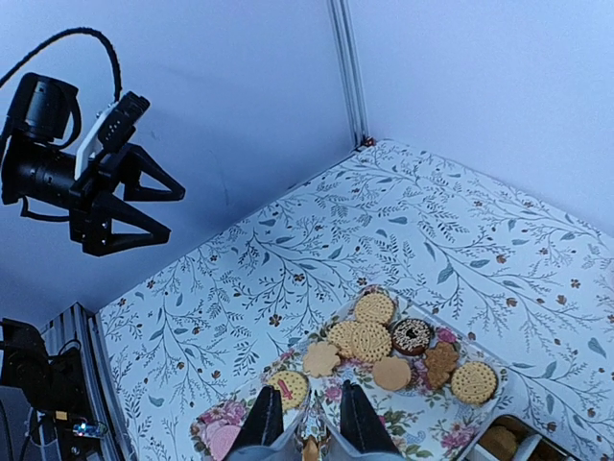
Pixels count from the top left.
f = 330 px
<question>Say whether the surface at x=49, y=248 is located less than 280 millimeters from the camera that shot this.</question>
<answer>No</answer>
<question>Please compare the surface at x=344, y=215 and the surface at x=517, y=424 and say which is nearer to the camera.</question>
<answer>The surface at x=517, y=424</answer>
<question>Is the surface at x=499, y=383 further away from the camera than the surface at x=300, y=300?</question>
<answer>No</answer>
<question>Is the surface at x=496, y=424 less than 500 millimeters out from the lens?</question>
<answer>Yes</answer>
<question>Compute the depth of the surface at x=450, y=24 in camera coordinates.</question>
<answer>About 437 millimeters</answer>
<question>Please give distance of the surface at x=300, y=300 from the surface at x=49, y=248.</question>
<answer>About 450 millimeters</answer>
